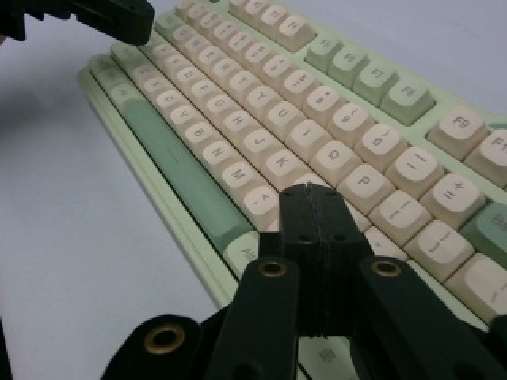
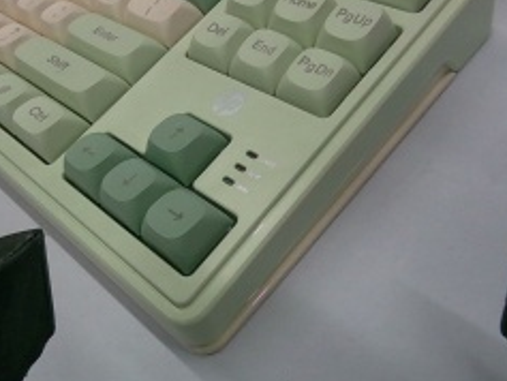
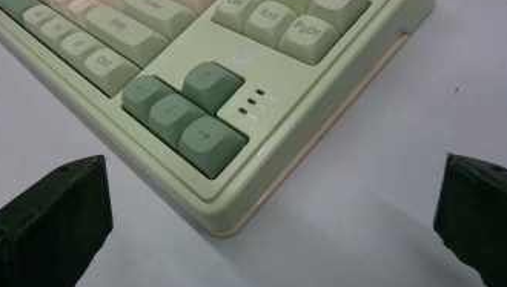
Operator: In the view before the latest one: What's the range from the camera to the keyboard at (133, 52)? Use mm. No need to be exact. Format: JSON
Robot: {"value_mm": 155}
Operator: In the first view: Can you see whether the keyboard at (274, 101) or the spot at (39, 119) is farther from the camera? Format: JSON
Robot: {"value": "spot at (39, 119)"}
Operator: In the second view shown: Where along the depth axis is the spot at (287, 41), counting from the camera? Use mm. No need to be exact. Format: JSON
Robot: {"value_mm": 139}
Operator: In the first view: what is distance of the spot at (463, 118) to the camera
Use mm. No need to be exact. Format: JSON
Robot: {"value_mm": 137}
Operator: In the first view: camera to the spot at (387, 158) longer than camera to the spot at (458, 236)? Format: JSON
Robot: {"value": true}
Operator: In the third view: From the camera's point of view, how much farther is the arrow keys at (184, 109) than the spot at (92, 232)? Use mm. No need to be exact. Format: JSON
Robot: {"value_mm": 39}
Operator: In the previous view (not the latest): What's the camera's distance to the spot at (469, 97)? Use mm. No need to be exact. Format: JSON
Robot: {"value_mm": 157}
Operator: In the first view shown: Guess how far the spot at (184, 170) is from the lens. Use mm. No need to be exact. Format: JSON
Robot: {"value_mm": 172}
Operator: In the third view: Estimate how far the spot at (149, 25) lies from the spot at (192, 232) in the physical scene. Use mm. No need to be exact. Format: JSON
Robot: {"value_mm": 98}
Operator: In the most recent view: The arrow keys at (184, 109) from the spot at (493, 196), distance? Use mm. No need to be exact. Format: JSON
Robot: {"value_mm": 92}
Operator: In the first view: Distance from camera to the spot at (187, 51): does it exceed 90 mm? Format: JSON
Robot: {"value": true}
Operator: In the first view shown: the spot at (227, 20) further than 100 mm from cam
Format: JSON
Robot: {"value": true}
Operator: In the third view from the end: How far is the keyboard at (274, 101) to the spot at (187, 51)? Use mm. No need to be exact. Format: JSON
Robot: {"value_mm": 85}
